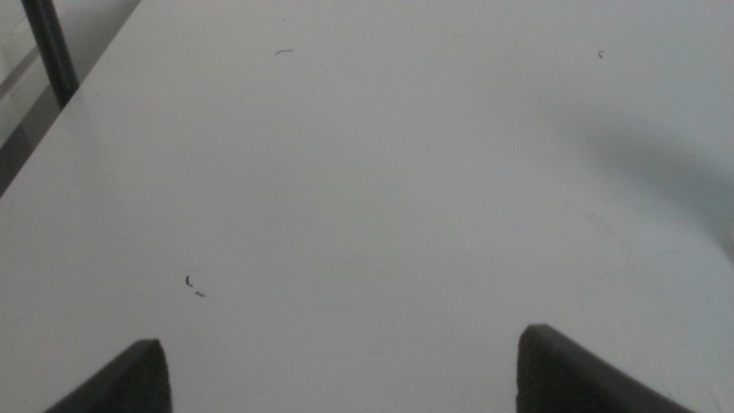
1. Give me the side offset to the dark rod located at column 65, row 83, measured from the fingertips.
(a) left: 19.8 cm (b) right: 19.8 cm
(a) left: 19.8 cm
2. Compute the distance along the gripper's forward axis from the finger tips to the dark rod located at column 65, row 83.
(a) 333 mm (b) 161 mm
(a) 333 mm
